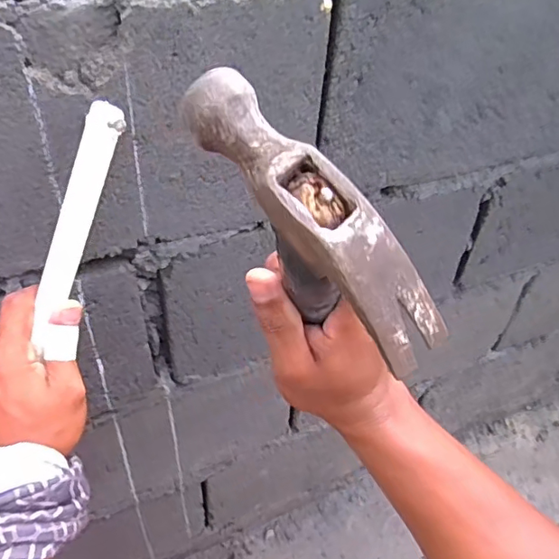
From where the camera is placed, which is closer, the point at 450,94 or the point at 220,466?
the point at 450,94

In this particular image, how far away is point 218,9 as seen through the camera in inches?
15.27

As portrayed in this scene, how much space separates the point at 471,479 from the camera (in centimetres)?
35.2

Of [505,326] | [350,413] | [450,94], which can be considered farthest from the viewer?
[505,326]

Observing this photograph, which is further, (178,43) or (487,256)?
(487,256)

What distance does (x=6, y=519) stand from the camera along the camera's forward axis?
1.071 feet

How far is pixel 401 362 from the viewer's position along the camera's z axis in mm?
206

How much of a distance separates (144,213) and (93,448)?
12.25 inches

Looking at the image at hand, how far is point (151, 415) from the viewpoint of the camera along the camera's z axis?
0.62m

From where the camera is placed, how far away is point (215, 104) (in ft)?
0.63

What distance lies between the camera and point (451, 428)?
43.65 inches

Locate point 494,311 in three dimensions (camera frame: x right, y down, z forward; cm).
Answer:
(34.4, 5.2, 86.9)

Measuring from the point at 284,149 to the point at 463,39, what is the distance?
0.39 meters

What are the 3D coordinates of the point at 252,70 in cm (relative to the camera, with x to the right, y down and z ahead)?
(-2.1, -15.8, 42.7)

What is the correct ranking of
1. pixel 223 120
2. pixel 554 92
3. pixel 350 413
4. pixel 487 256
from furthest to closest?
pixel 487 256 → pixel 554 92 → pixel 350 413 → pixel 223 120

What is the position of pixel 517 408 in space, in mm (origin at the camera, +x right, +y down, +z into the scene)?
(541, 296, 1218)

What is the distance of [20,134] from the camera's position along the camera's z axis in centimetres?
36.9

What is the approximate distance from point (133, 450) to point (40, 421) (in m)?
0.31

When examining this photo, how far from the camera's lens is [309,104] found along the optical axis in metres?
0.47

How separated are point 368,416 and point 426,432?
5.3 cm

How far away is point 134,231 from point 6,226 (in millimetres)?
99

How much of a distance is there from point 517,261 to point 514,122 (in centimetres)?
26.2

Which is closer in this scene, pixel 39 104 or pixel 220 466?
pixel 39 104
